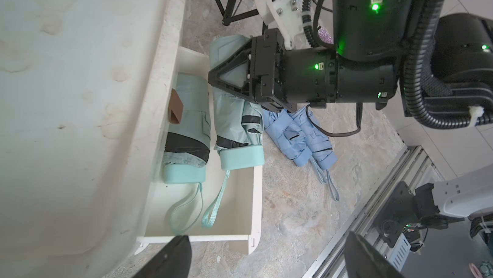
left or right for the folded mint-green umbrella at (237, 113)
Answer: Left
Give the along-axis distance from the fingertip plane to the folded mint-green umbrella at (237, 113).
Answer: 16.5 centimetres
